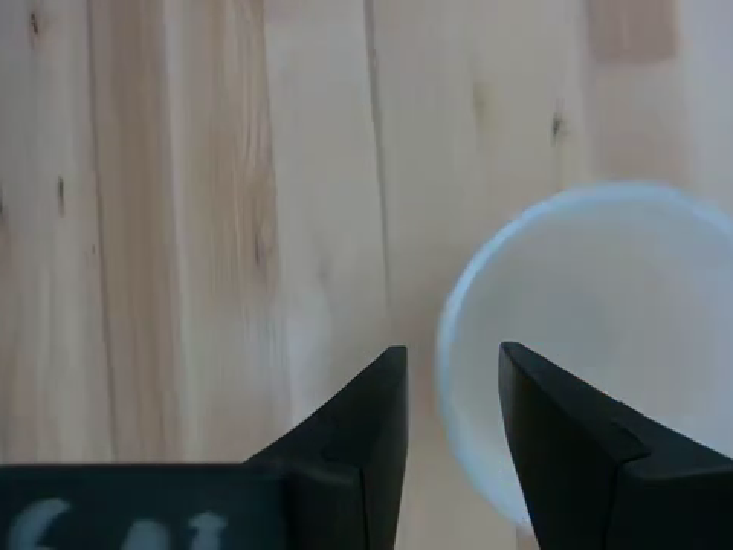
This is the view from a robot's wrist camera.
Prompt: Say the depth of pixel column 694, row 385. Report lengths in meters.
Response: Depth: 0.190 m.

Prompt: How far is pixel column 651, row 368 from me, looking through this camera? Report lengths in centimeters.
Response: Somewhere near 19.3 cm.

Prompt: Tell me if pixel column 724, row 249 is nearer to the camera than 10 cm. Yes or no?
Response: no

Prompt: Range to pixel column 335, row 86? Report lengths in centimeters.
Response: Its depth is about 21.3 cm.

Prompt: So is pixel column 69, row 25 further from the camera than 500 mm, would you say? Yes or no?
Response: no

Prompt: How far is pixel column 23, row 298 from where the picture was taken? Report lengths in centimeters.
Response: The camera is 21.7 cm from pixel column 23, row 298.

